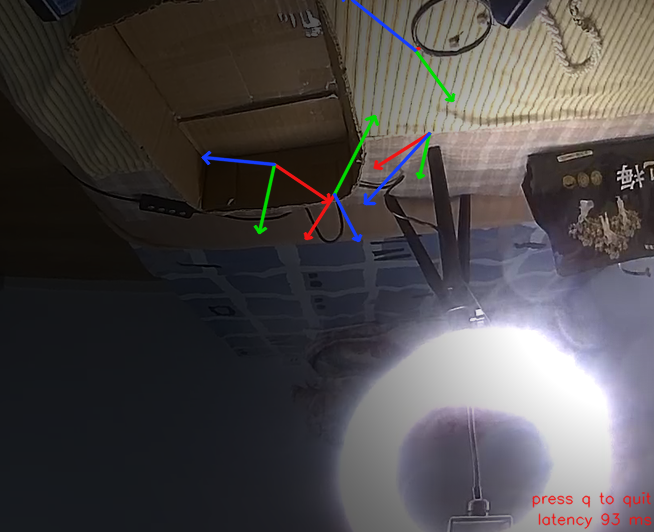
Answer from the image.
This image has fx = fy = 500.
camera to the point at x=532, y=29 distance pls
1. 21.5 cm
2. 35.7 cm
2.
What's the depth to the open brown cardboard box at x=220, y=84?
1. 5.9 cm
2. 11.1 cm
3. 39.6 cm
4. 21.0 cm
3.
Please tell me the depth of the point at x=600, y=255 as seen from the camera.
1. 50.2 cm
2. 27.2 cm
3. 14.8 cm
1.
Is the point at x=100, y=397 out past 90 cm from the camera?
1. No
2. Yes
2.
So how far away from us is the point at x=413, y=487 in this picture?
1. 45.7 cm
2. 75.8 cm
1.
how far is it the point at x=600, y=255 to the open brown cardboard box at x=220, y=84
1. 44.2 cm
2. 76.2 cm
1.
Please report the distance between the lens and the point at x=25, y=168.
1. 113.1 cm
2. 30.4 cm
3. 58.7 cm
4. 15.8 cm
1.
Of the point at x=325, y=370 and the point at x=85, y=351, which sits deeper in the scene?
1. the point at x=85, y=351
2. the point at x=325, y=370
1.
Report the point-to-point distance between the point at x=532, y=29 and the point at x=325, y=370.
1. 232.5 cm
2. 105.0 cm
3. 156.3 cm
2.
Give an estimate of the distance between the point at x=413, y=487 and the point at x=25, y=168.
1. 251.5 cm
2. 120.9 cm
2.
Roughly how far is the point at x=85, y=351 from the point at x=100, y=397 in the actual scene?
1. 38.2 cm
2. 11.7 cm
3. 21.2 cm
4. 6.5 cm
3.
